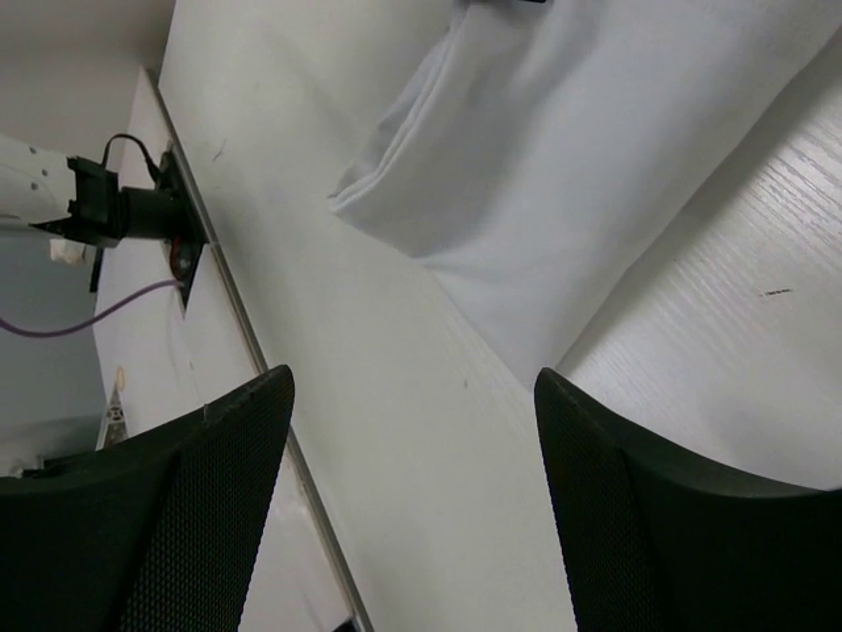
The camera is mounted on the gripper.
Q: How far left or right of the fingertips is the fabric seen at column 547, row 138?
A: right by 2.4 in
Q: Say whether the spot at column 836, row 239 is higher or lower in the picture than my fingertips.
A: higher
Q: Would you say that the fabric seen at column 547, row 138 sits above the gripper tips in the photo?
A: yes
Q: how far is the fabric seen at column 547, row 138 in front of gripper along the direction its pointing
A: approximately 5.5 in
